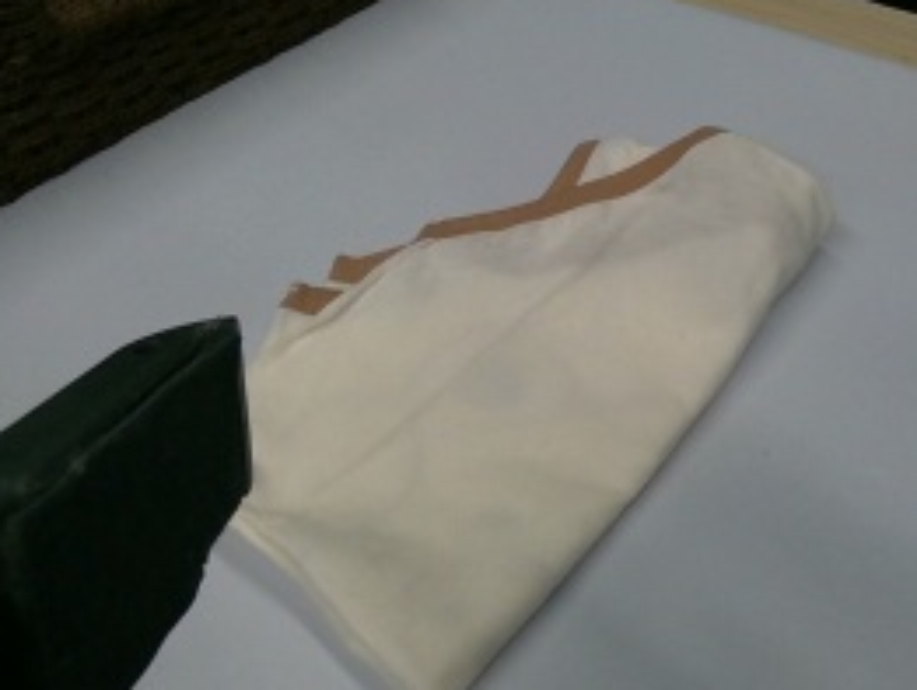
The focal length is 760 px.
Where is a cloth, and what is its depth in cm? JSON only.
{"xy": [537, 373], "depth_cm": 26.7}
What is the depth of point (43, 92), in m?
0.36
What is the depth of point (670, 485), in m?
0.25
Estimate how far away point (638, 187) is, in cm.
31.5
